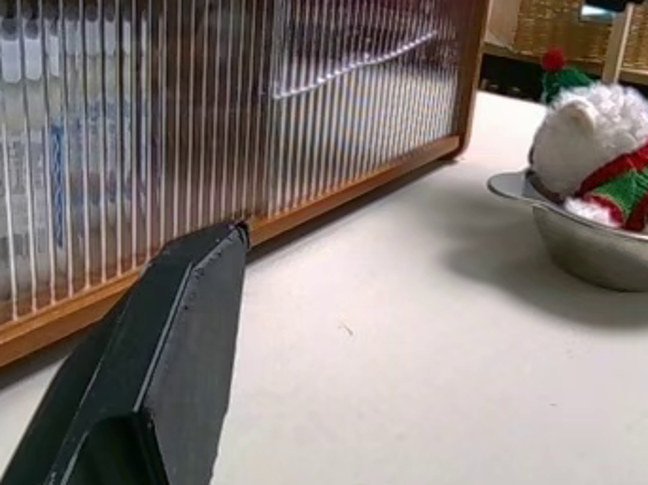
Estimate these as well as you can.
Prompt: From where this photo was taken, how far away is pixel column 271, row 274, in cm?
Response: 37.9

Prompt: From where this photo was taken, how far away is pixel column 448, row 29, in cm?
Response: 49.7

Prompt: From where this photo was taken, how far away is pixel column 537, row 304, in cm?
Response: 37.2

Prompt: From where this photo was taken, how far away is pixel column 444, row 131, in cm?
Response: 54.1

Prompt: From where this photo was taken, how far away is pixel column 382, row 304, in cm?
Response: 36.0

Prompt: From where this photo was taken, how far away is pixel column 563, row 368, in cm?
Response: 32.0

